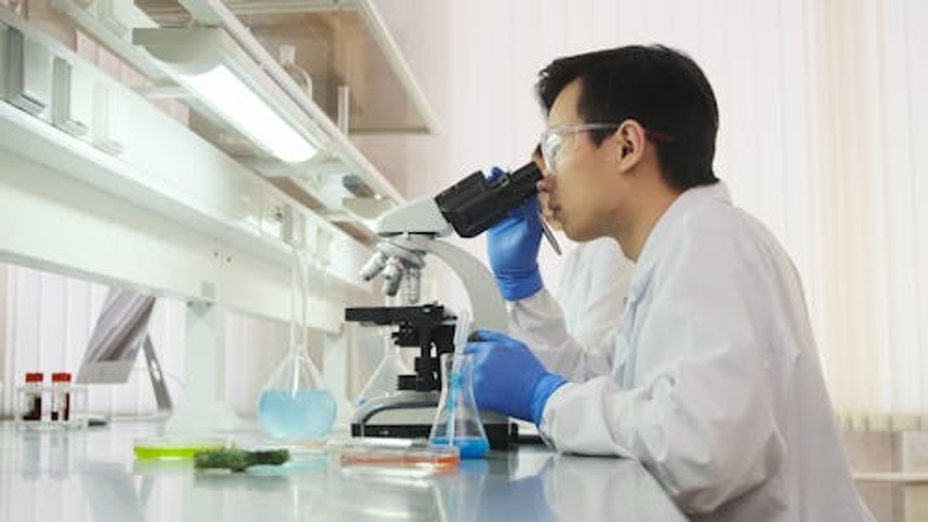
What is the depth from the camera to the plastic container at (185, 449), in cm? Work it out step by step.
Opposite edges: (132, 446), (225, 446)
True span across the view ≈ 12.1 cm
Span in the image = 225 - 132 = 93 px
Focal length ≈ 990 px
Depth = focal length * true span / span in the image = 990 * 12.1 / 93 = 128.8 cm
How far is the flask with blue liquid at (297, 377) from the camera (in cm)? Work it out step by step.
Opposite edges: (298, 252), (298, 441)
True span across the view ≈ 29.8 cm
Span in the image = 441 - 252 = 189 px
Depth = focal length * true span / span in the image = 990 * 29.8 / 189 = 156.1 cm
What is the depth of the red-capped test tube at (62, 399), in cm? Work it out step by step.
Opposite edges: (61, 371), (61, 421)
True span across the view ≈ 11.3 cm
Span in the image = 421 - 371 = 50 px
Depth = focal length * true span / span in the image = 990 * 11.3 / 50 = 223.7 cm
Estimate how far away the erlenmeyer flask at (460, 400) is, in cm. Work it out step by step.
Opposite edges: (455, 353), (477, 458)
True span across the view ≈ 14.8 cm
Span in the image = sqrt((477 - 455)^2 + (458 - 353)^2) = 107 px
Depth = focal length * true span / span in the image = 990 * 14.8 / 107 = 136.9 cm
